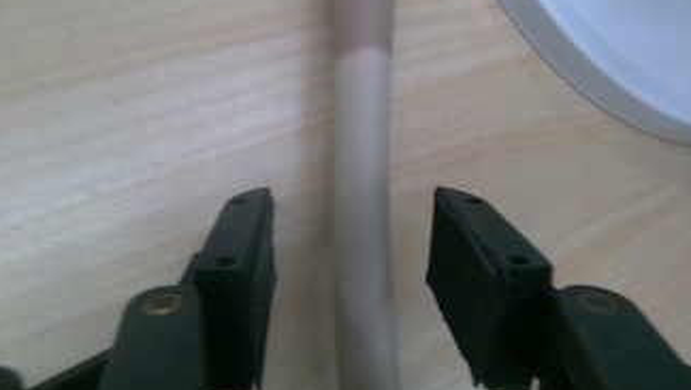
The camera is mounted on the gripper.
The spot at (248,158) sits 4.6 in from the camera.
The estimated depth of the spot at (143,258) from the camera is 4.2 in.
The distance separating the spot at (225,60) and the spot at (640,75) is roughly 5.2 in.
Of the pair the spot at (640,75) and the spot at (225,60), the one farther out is the spot at (640,75).
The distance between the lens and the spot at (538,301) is 2.9 in.
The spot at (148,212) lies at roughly 4.2 in from the camera.
